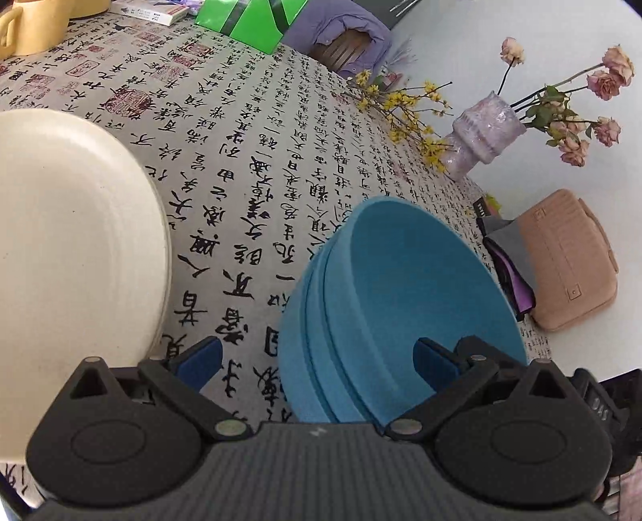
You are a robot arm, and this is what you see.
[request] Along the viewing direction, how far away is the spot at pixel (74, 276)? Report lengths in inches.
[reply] 5.2 in
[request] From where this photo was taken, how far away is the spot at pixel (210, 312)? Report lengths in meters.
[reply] 0.178 m
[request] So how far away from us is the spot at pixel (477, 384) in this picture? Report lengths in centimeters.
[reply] 7.5 cm
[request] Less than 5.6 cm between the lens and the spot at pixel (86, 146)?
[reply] no
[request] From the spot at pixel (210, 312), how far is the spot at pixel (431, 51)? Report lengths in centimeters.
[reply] 219.6 cm
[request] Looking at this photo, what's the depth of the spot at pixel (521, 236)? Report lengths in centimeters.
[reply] 56.9 cm
